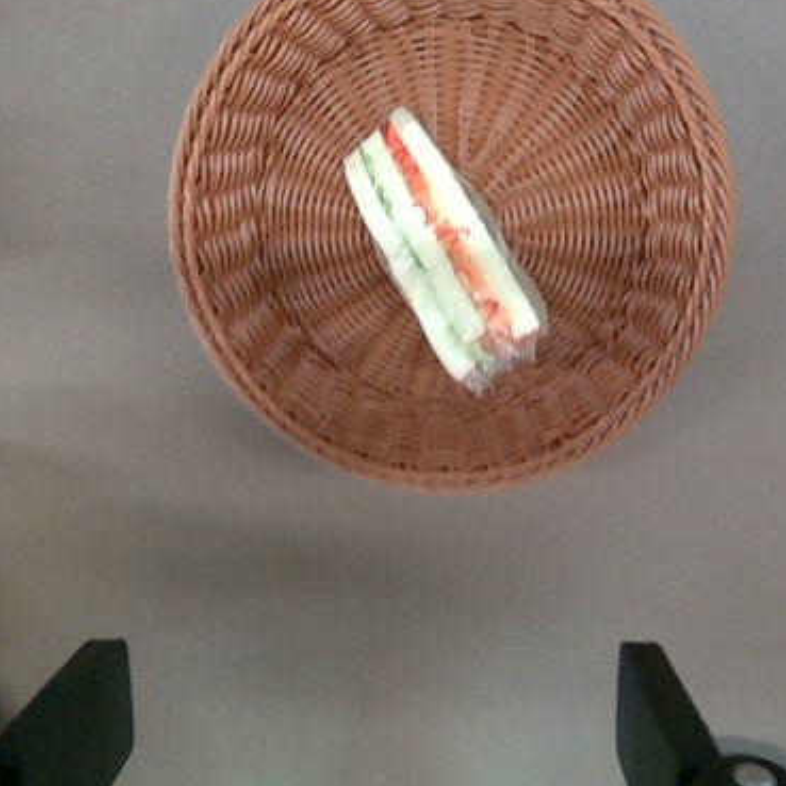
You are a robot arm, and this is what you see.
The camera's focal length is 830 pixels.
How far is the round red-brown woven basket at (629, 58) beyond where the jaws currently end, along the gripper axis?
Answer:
Roughly 27.4cm
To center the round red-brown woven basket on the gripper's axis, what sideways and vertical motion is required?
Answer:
Right by 10.6cm; up by 17.2cm
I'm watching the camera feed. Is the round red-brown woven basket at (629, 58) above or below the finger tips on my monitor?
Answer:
Above
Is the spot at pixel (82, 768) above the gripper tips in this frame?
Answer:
No
